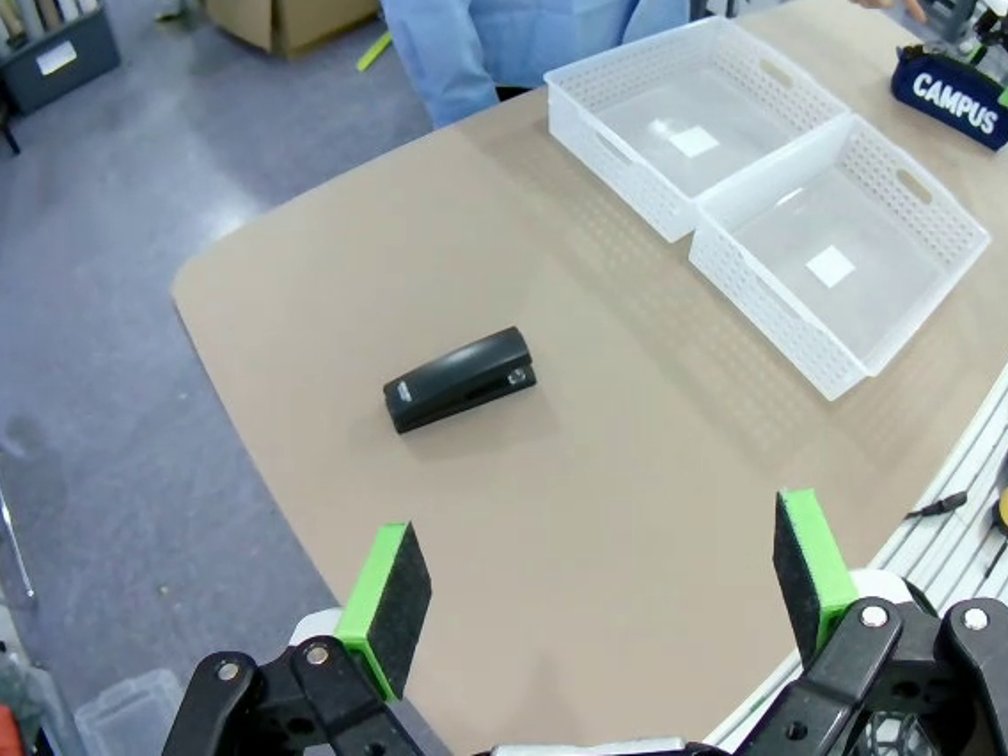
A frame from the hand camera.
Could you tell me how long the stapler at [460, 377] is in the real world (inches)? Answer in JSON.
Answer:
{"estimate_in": 4}
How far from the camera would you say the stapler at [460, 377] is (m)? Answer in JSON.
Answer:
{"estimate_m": 0.48}
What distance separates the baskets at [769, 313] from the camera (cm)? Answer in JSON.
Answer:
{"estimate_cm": 54}
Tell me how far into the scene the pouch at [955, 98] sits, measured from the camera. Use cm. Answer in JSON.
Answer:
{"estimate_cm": 78}
